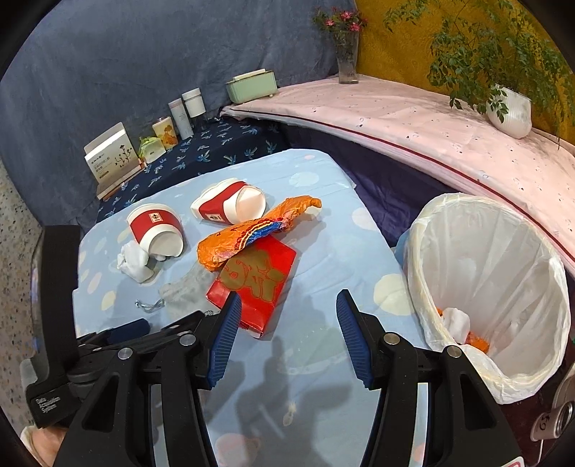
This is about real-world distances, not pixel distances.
> Point (316, 394) from point (365, 154), distance?
57.3 cm
> quick q: point (246, 280) under 10 cm from the cam? (Y/N)
N
> I need to know which of point (284, 110) and point (421, 163) is farther from the camera.
point (284, 110)
> From the camera, how far is point (365, 154)?
54.9 cm
> camera to point (443, 342) distance pls
12.5 cm
> Work out which of point (473, 208) and point (316, 394) is closer to the camera.
point (316, 394)
